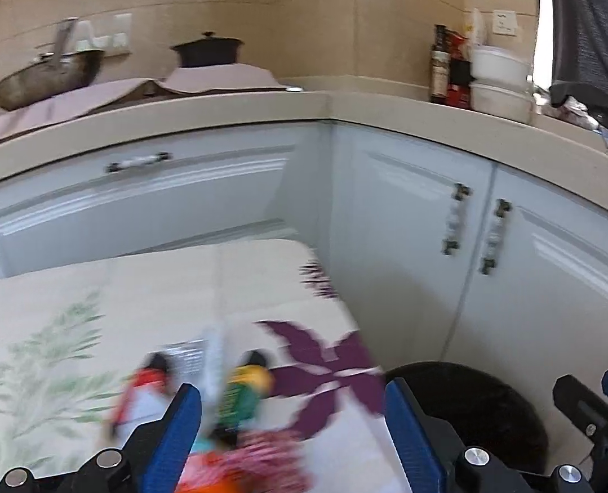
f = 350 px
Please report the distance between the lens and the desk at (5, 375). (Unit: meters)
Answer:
0.199 m.
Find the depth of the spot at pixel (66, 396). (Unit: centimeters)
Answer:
19.3 cm.
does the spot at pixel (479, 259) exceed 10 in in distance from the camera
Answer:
Yes.
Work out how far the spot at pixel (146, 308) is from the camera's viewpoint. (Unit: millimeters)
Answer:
295 mm.
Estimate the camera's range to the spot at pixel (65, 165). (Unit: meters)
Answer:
0.488 m.
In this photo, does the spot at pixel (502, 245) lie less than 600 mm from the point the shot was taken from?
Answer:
Yes.
